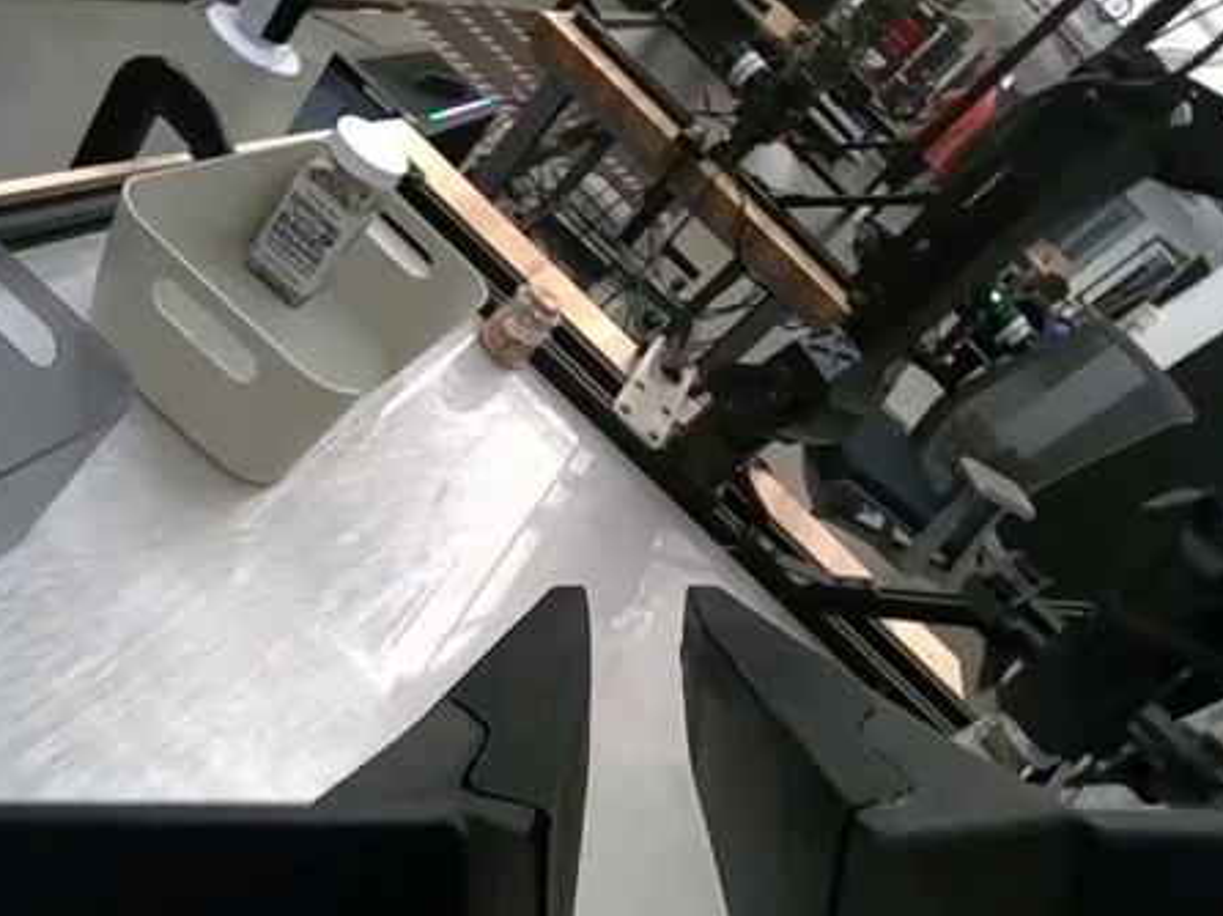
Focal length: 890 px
Operator: Should a planner that only sees the left half of the picture be able to grasp the white-capped spice jar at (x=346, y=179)?
Robot: yes
Operator: Compared with the spot now at the image centre, does the white-capped spice jar slip out of the picture later or earlier when the camera turns left?
Robot: later
